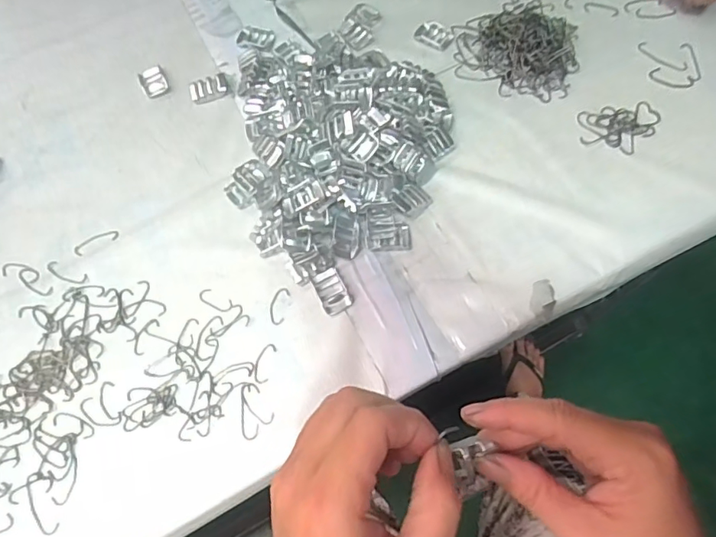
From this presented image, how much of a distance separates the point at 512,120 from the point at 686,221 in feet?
0.579

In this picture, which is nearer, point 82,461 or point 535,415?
point 535,415

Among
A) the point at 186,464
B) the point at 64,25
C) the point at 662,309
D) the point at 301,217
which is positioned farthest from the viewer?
the point at 662,309

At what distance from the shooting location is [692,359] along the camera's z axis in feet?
3.793

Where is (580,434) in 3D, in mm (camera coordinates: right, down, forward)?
(97, 72, 226)

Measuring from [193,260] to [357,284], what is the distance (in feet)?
0.489

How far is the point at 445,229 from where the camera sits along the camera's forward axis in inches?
17.98

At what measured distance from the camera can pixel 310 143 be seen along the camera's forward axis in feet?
1.526

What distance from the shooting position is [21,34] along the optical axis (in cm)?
58.2

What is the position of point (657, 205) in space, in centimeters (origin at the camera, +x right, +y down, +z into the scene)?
(26.2, -5.5, 45.5)

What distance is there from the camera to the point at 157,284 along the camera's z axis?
1.494 ft

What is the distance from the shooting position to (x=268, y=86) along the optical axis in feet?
1.706

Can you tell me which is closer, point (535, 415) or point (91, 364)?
point (535, 415)

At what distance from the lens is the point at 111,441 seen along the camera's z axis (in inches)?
15.96

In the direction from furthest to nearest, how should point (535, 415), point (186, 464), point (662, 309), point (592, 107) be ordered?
point (662, 309)
point (592, 107)
point (186, 464)
point (535, 415)

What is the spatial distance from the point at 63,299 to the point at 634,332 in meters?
1.137

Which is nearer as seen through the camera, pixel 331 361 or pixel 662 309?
pixel 331 361

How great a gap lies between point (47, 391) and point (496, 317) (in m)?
0.371

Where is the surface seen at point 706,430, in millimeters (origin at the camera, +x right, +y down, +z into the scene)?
(756, 351, 1128)

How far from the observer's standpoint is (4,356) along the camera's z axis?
437mm

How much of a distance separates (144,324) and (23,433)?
122 millimetres

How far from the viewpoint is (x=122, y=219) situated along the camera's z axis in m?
0.481

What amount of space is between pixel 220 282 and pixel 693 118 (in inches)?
18.06
